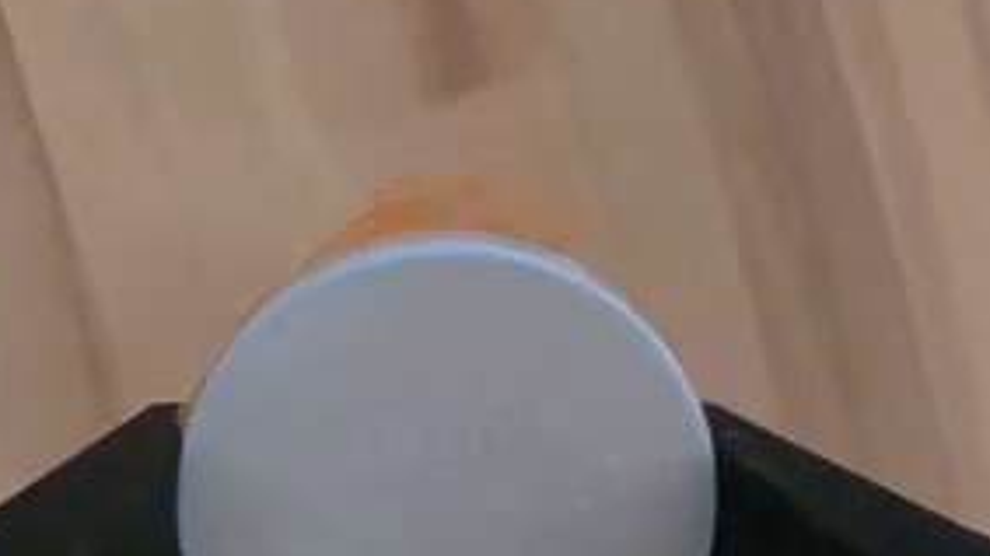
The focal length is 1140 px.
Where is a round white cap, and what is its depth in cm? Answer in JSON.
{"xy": [453, 501], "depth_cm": 8.8}
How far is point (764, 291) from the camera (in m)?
0.20
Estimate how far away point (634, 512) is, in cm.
8.8
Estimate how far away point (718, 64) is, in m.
0.20
